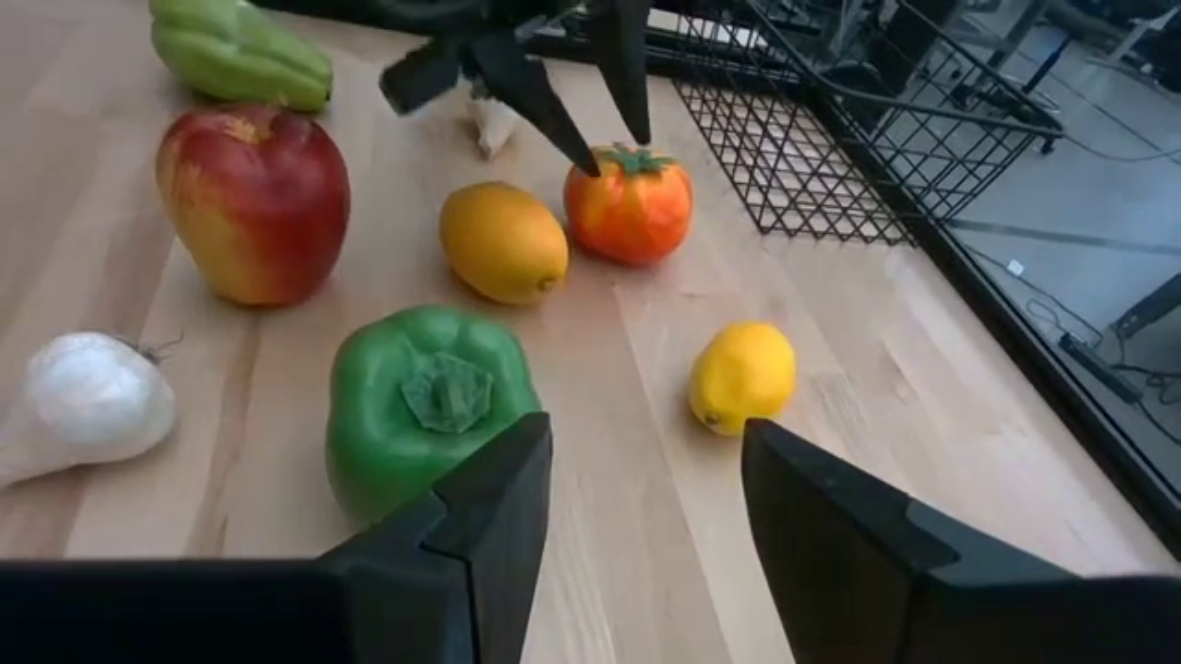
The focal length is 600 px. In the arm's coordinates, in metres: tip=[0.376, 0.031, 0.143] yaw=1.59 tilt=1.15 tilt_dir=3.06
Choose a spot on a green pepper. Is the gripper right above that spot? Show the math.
Green pepper: at (425, 406)
Where the gripper would land: below the image
Offset right in the image ≈ -0.051 m
Offset up in the image ≈ 0.056 m
Image right, in the arm's axes = (cos(yaw), sin(yaw)) = (cos(1.59), sin(1.59)) = (-0.019, 1.000)
Image up, in the arm's axes = (-sin(yaw), cos(yaw)) = (-1.000, -0.019)
Move = offset right × image right + offset up × image up = -0.051 × (-0.019, 1.000) + 0.056 × (-1.000, -0.019) = (-0.055, -0.052) m
Target = tip + move = (0.376, 0.031) + (-0.055, -0.052) = (0.321, -0.021) m
Length of the move = √((-0.055)² + (-0.052)²) = 0.076 m
Lined up (within 0.02 m)? 0.076 ≥ 0.02, so no
